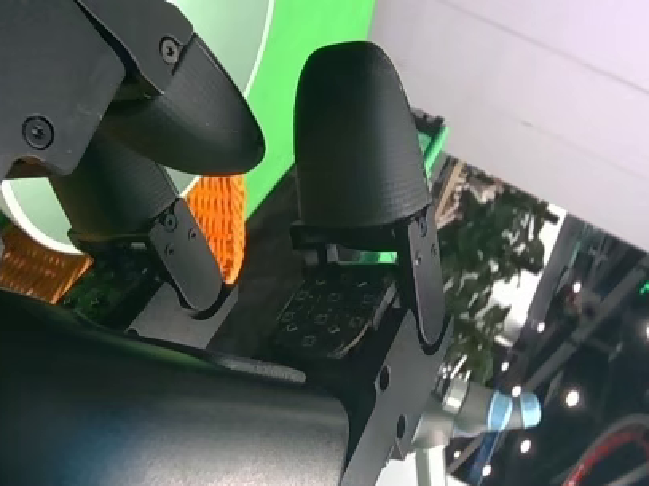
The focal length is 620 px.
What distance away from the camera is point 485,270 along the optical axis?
178.67 inches

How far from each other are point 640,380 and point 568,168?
314.6 centimetres

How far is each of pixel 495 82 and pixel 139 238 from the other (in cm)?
267.8

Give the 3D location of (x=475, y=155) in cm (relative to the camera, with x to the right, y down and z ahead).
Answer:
(72.2, -41.6, 291.9)

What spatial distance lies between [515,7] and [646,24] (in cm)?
47.6

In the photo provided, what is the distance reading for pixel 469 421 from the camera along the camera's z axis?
1248 mm

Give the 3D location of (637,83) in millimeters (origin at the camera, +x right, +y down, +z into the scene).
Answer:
(1192, -609, 2293)

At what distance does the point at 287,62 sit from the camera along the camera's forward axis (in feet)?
2.139

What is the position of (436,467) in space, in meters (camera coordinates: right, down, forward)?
(0.293, 0.589, 1.593)

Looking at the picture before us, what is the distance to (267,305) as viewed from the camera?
1.079 meters

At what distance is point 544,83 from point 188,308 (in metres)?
2.618

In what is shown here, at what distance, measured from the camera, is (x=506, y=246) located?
4534mm

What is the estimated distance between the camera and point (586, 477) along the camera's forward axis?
5.011 metres

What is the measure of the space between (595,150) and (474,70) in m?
0.617

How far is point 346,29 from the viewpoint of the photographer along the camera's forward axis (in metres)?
0.773

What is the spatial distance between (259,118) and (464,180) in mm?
2979

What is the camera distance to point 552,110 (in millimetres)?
2551

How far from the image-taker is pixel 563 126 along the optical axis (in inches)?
101.20
